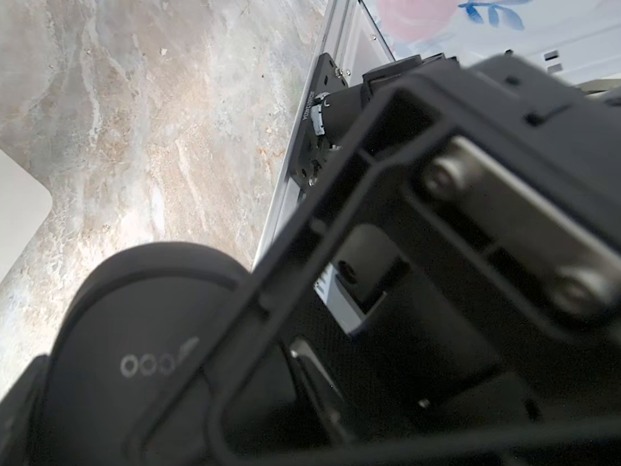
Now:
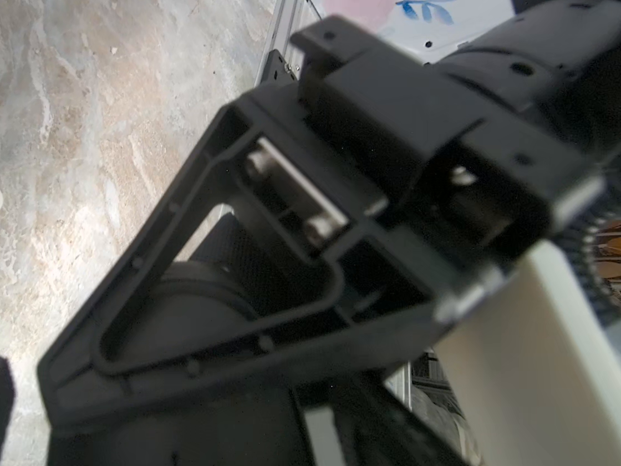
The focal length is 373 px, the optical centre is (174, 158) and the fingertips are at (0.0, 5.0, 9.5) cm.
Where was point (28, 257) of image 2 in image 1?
[74, 262]
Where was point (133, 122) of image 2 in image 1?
[180, 126]
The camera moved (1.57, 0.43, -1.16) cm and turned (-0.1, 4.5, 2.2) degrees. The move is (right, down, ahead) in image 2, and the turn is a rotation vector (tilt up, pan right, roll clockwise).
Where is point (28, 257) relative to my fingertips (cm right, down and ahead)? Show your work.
Same point in image 1: (74, 262)
Lens distortion: small
Without the rotation = (74, 262) rotated by (0.1, -4.5, -2.2) degrees = (46, 268)
Parallax in x = 46 - 28 = 18 px
Pixels from centre = 46 - 174 = -128 px
Depth = (focal length · move right - pixels from centre · move ahead) / parallax = (373 · 1.57 - (-128) · (-1.16)) / 18 = (585.61 - 148.48) / 18 = 437.13 / 18 = 24.3 cm
Right of the camera ≈ -9.5 cm
Down from the camera ≈ 6.0 cm
From the fingertips = (right, down, depth) - fingertips = (-9.5, 6.0, 24.3) - (0.0, 5.0, 9.5) = (-9.5, 1.0, 14.8) cm
Would closing now pinch that exact spot? no
